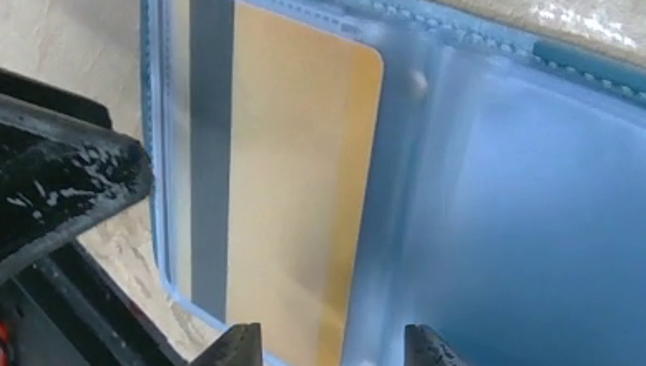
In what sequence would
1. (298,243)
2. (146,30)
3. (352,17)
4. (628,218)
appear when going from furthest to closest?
(146,30) > (298,243) > (352,17) > (628,218)

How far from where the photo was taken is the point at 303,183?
0.156 meters

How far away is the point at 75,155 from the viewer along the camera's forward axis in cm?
13.7

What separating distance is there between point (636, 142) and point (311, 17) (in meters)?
0.063

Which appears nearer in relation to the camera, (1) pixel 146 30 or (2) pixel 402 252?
(2) pixel 402 252

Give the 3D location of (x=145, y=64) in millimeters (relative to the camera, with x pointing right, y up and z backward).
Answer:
(-46, 31, -190)

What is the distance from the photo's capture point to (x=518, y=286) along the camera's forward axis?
0.131 meters

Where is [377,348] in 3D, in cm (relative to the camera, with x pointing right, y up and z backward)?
(1.3, -3.8, -16.6)

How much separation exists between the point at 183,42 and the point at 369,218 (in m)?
0.058

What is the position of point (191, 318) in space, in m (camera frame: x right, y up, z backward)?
(-0.041, -0.042, -0.225)

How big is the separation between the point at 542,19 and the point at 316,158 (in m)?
0.054

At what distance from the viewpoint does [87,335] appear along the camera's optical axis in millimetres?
265

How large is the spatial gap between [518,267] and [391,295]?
0.113ft

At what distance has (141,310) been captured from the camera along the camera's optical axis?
0.254 meters

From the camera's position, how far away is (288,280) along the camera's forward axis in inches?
6.73

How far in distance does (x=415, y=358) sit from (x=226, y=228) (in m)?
0.072

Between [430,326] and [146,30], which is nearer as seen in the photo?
[430,326]

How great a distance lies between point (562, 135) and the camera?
118 mm

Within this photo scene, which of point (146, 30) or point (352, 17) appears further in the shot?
point (146, 30)

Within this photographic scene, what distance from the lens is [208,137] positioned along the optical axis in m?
0.169

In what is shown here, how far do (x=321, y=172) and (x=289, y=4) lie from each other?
0.113 ft

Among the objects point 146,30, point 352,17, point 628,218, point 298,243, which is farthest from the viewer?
point 146,30

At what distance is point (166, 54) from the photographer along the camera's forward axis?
0.552 feet
